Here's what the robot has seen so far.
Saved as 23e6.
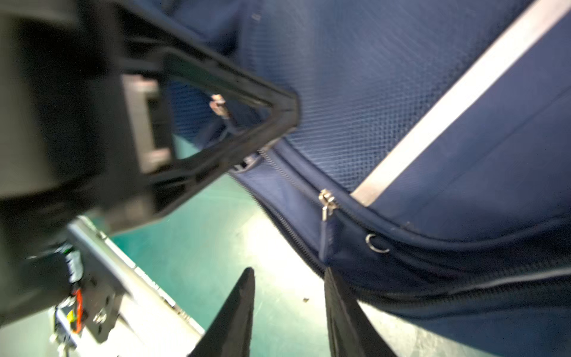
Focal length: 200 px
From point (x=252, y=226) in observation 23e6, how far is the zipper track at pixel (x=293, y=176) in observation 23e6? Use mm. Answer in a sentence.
I'd say 74 mm.
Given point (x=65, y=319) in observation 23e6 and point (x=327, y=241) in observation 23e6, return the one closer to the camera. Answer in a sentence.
That would be point (x=327, y=241) in observation 23e6.
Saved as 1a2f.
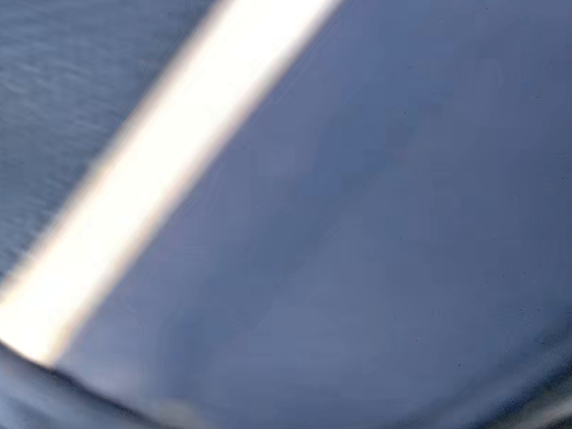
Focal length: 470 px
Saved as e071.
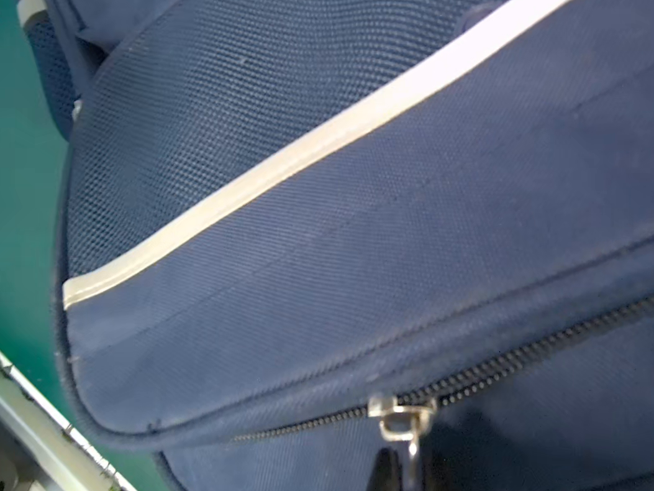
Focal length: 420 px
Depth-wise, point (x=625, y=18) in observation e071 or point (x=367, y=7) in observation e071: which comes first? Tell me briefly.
Going with point (x=625, y=18) in observation e071.
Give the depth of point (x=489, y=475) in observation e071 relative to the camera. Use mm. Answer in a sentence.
I'd estimate 91 mm.
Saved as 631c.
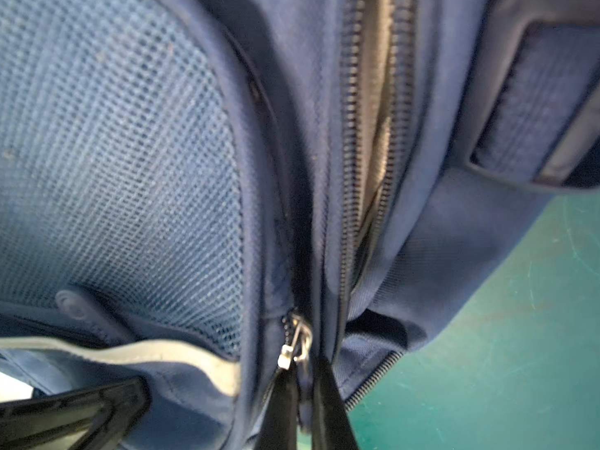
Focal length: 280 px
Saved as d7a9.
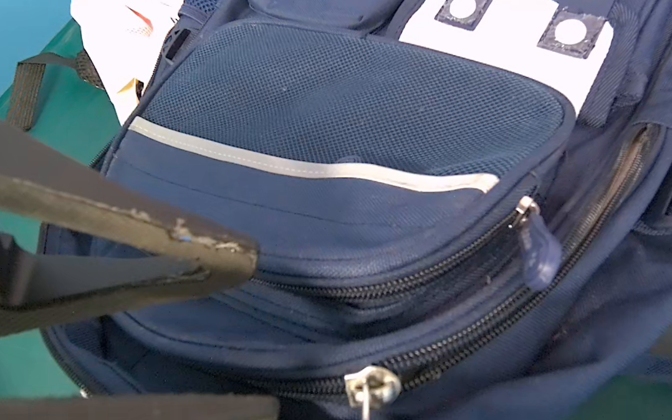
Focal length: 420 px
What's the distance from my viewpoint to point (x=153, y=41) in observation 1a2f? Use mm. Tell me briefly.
51 mm, roughly.
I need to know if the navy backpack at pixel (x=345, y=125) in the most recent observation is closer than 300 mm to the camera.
Yes
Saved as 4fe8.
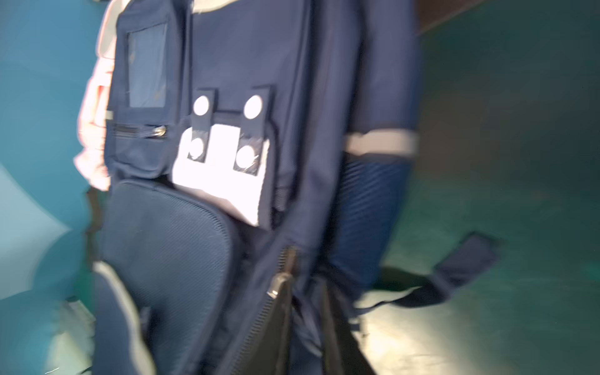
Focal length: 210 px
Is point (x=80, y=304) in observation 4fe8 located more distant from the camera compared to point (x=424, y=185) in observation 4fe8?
Yes
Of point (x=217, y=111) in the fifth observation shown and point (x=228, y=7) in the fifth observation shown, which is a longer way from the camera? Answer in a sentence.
Point (x=228, y=7) in the fifth observation shown lies farther out.
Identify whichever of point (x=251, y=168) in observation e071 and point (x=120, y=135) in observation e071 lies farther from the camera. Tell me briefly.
Point (x=120, y=135) in observation e071.
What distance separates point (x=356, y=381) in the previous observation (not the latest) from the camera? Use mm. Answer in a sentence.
That's 106 mm.
